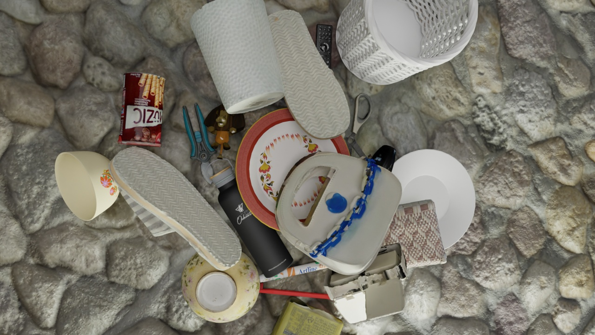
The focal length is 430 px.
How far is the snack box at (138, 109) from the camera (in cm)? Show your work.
Edge pixels: (144, 73), (139, 145)
Actual span: about 12.6 cm
Span in the image = sqrt((144 - 139)^2 + (145 - 73)^2) = 72 px
Depth = focal length * actual span / span in the image = 430 * 12.6 / 72 = 75.2 cm
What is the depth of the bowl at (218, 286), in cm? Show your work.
Edge pixels: (181, 287), (260, 287)
Actual span: about 14.0 cm
Span in the image = 260 - 181 = 79 px
Depth = focal length * actual span / span in the image = 430 * 14.0 / 79 = 76.2 cm
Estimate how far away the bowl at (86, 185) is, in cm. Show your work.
Edge pixels: (86, 151), (86, 220)
Actual span: about 11.8 cm
Span in the image = 220 - 151 = 69 px
Depth = focal length * actual span / span in the image = 430 * 11.8 / 69 = 73.5 cm
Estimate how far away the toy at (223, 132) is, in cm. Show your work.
Edge pixels: (244, 118), (217, 157)
Actual span: about 8.5 cm
Span in the image = sqrt((244 - 217)^2 + (157 - 118)^2) = 47 px
Depth = focal length * actual span / span in the image = 430 * 8.5 / 47 = 77.8 cm
